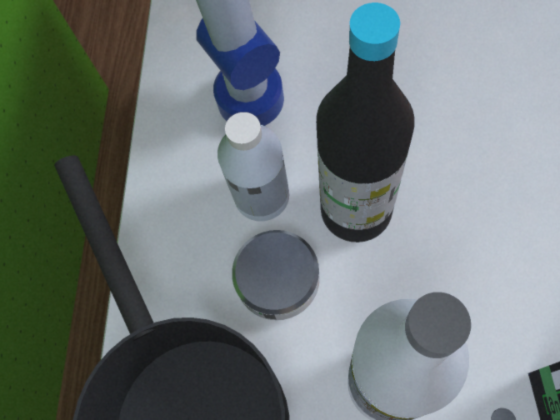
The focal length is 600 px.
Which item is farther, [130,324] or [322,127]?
[130,324]

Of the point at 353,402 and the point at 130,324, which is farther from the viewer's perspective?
the point at 353,402

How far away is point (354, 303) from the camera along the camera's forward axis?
23.58 inches

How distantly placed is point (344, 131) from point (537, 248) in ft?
0.953

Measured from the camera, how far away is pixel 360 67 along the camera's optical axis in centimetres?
37.8

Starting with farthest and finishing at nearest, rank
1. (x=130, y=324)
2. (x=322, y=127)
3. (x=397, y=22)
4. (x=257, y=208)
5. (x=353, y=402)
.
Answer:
1. (x=257, y=208)
2. (x=353, y=402)
3. (x=130, y=324)
4. (x=322, y=127)
5. (x=397, y=22)

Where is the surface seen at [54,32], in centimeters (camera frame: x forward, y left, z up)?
(120.7, 44.3, 34.8)

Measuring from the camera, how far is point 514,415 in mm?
547

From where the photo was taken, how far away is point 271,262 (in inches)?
23.03

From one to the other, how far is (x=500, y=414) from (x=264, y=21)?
50.8 centimetres

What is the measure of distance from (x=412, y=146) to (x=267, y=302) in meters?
0.239

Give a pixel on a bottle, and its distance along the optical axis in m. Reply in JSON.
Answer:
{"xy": [410, 357], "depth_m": 0.325}

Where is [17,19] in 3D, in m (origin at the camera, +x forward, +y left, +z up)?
(1.067, 0.455, 0.330)

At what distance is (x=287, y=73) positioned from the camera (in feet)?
2.308

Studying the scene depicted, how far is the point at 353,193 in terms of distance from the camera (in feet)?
1.653

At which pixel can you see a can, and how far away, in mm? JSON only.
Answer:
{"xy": [276, 274], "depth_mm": 580}

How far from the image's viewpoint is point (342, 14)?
72.8 cm

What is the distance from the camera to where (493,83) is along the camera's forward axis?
2.221 feet

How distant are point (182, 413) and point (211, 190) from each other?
23.0 centimetres
